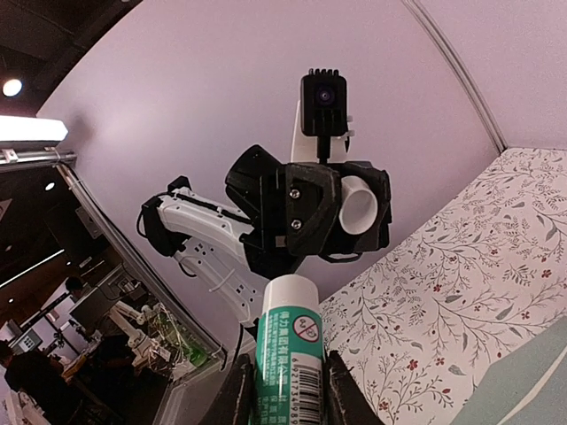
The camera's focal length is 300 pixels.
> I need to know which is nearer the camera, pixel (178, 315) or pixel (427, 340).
pixel (427, 340)
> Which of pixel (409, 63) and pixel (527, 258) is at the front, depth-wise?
pixel (527, 258)
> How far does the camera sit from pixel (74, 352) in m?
2.723 m
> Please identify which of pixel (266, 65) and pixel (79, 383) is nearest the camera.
pixel (266, 65)
